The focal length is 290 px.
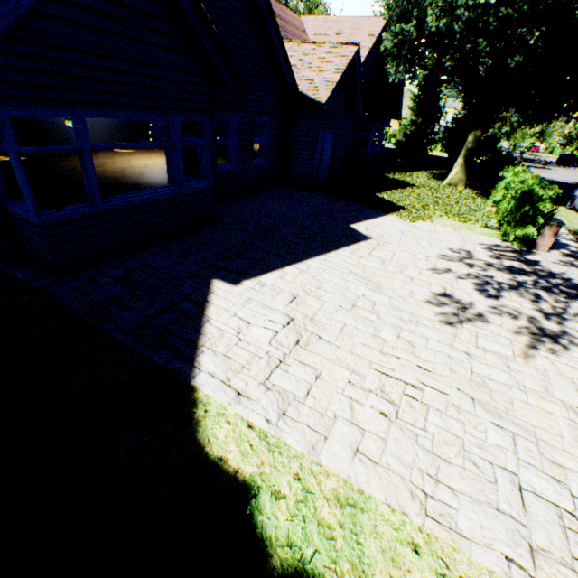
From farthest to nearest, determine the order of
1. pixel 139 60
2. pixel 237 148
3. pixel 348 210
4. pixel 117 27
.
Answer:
pixel 348 210 > pixel 237 148 > pixel 139 60 > pixel 117 27

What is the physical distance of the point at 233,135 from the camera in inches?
378

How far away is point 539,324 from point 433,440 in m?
4.09

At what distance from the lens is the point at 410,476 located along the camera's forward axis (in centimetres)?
292

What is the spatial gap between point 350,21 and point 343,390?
21769 mm

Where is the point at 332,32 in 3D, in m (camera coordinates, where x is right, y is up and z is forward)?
(2.56, 14.98, 16.91)

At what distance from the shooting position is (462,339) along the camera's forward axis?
4.93 metres

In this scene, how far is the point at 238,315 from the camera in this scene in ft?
15.7

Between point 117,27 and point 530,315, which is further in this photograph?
point 530,315

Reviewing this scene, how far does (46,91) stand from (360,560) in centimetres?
682

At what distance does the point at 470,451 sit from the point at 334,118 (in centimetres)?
1381

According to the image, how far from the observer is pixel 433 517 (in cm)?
264

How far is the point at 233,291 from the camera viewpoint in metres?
5.38

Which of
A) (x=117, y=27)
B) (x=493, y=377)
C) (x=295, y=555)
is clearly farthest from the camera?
(x=117, y=27)

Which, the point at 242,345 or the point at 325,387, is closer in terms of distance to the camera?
the point at 325,387

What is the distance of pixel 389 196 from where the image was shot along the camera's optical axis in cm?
1334

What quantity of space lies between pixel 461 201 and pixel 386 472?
1457cm

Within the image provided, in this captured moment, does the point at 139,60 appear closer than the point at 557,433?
No

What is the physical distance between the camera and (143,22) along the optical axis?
16.5 ft

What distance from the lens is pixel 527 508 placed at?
9.18 feet

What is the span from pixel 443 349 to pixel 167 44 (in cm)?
746

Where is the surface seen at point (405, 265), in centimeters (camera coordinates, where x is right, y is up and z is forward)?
(291, 57, 719)

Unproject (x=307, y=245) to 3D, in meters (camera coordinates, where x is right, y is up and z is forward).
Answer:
(0.49, 1.15, 7.59)
